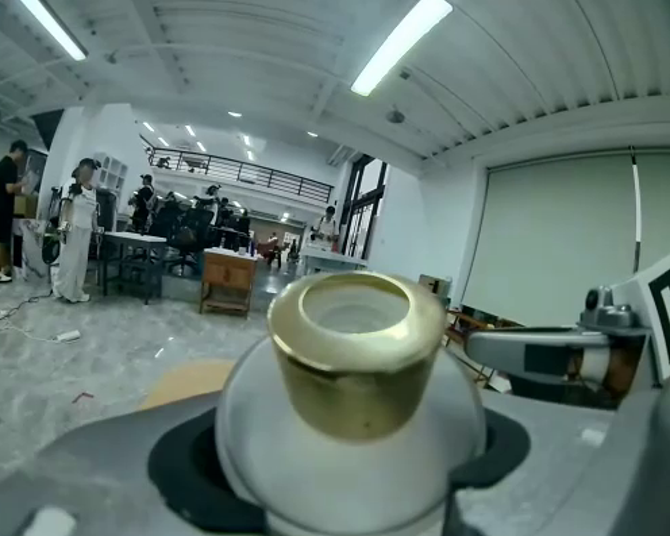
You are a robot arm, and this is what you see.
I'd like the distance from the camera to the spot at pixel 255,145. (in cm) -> Around 532.6cm.
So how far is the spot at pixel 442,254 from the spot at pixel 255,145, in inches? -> Around 228.8in.
